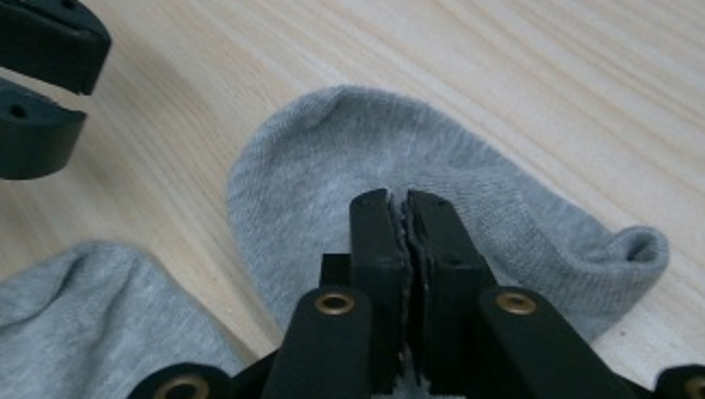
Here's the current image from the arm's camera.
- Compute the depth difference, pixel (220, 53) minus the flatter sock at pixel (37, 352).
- 5 cm.
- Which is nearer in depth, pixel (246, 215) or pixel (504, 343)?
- Pixel (504, 343).
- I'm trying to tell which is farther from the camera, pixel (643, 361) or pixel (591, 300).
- Pixel (643, 361).
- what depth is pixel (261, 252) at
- 10 cm.
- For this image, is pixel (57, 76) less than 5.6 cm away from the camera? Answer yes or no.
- No.
